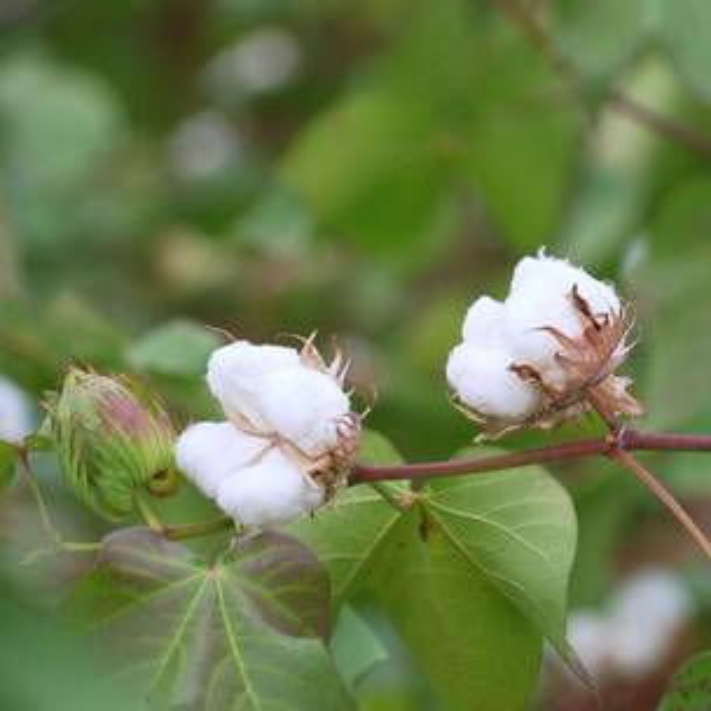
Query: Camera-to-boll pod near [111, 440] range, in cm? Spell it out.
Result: sixty-nine centimetres
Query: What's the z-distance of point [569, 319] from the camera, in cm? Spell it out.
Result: sixty-eight centimetres
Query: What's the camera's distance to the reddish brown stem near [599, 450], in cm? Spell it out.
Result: seventy centimetres
